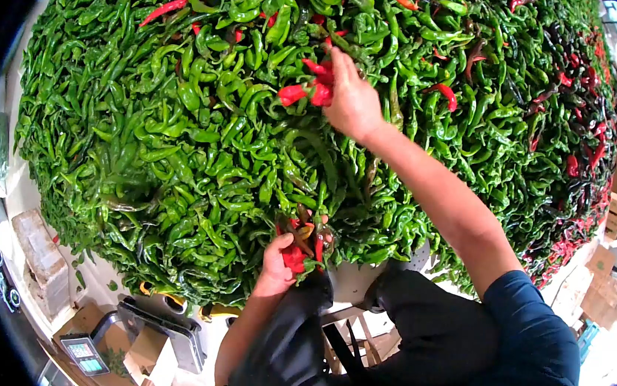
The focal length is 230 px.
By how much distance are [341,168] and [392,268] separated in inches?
12.62

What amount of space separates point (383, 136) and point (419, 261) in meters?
0.409

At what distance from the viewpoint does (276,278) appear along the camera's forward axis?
399 millimetres

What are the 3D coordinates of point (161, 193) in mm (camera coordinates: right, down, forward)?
(-323, 0, 426)

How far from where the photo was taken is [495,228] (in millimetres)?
235

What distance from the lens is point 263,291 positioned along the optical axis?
396 millimetres

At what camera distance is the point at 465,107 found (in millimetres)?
425

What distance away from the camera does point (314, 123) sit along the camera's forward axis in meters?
0.451

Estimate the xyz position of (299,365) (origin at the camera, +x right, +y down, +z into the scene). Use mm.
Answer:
(-16, 210, 219)

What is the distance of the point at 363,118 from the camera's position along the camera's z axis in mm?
321

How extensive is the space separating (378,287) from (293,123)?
464 mm

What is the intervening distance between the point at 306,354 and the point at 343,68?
417 mm

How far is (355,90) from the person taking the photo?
31.7 cm

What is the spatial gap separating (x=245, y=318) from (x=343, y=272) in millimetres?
322

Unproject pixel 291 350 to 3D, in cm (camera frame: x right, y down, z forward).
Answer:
(-2.6, 20.1, 24.2)

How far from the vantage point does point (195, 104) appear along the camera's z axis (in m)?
0.352

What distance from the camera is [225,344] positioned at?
33.1cm

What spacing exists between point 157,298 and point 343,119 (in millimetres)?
727
